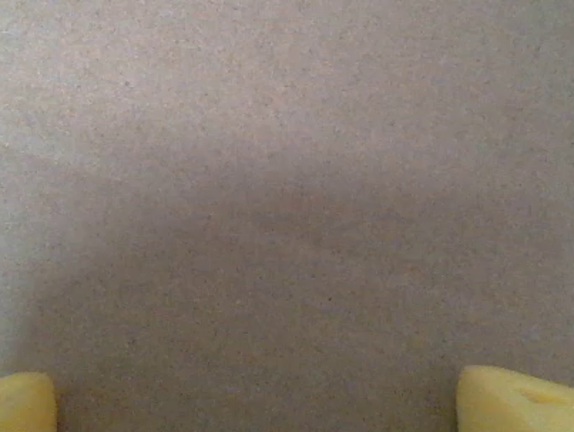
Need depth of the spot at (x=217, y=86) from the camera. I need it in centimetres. 10.3
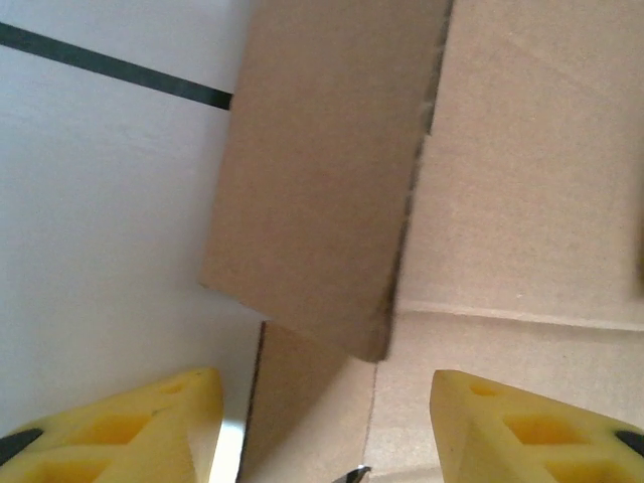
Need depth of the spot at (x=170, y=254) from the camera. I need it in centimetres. 8.9
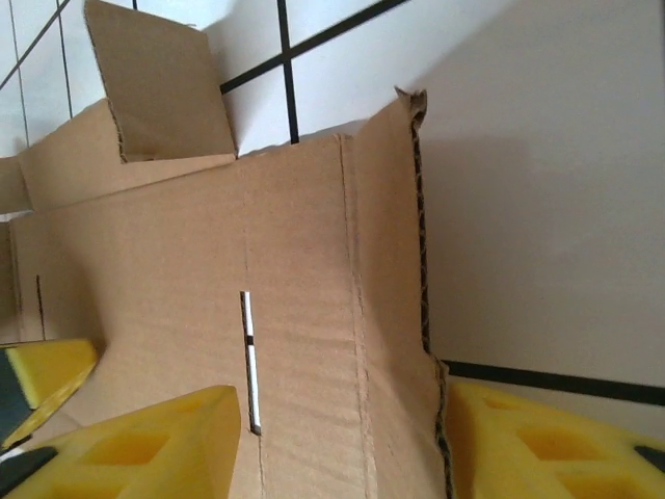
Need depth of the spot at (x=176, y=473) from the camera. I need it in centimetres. 6.0
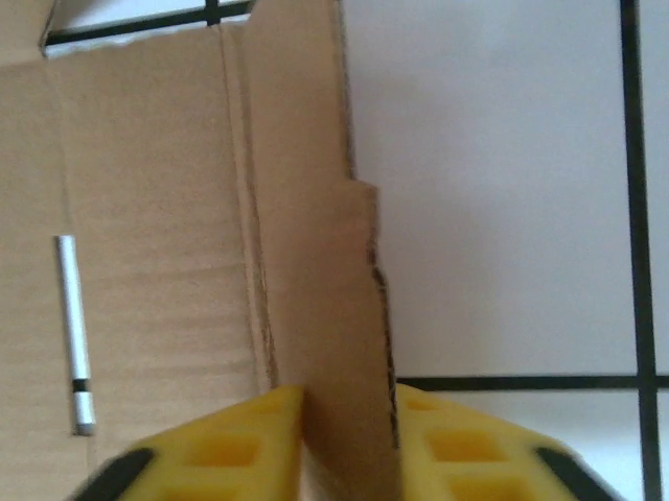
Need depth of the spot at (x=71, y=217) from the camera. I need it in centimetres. 11.7
